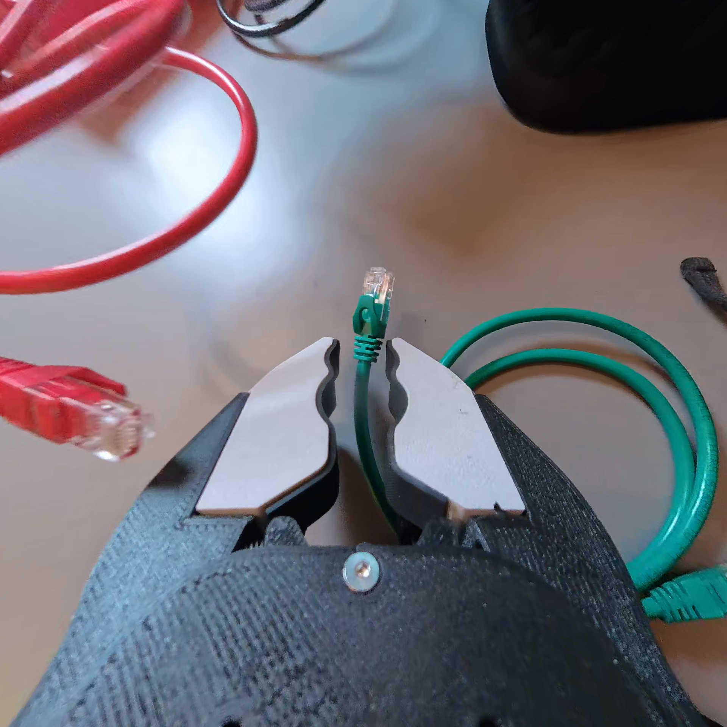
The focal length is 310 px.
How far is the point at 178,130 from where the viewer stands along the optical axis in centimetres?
21.0

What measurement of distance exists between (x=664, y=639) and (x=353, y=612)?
0.522ft

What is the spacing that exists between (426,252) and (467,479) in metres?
0.134

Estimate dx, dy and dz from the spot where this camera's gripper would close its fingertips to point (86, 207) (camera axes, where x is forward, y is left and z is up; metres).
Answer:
(0.058, 0.184, 0.095)

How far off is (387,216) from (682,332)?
6.25 inches

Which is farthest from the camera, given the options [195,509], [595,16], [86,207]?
[86,207]

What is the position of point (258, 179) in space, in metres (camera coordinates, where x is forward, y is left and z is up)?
(0.193, 0.066, 0.117)

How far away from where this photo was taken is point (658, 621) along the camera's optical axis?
0.122 m

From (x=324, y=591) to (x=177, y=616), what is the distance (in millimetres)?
21

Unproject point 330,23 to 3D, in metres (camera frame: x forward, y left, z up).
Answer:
(0.218, 0.024, 0.243)

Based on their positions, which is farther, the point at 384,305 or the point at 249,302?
the point at 249,302

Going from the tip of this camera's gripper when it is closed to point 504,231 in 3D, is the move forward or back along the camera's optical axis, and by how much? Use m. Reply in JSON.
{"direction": "forward", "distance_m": 0.023}

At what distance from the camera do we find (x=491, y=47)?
186 millimetres

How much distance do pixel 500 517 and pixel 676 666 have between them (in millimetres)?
139

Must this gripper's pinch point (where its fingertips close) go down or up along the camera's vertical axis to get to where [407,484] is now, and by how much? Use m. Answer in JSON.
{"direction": "down", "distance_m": 0.036}

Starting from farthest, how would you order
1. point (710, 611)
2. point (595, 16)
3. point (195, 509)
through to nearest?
point (595, 16) → point (710, 611) → point (195, 509)

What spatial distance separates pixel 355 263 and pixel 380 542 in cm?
14.3

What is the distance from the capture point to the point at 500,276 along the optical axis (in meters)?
0.162

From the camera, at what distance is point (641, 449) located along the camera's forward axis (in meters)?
0.136

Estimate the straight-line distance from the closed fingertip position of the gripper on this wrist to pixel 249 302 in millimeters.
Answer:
76

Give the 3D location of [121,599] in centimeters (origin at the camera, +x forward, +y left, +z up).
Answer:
(5.0, 3.9, -3.8)

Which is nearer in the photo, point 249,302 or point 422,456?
point 422,456

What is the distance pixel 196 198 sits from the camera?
0.195 meters

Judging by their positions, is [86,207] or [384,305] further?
[86,207]

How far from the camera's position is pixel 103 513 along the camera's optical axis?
0.509 feet

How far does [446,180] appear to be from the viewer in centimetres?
17.9

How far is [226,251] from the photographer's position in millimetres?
184
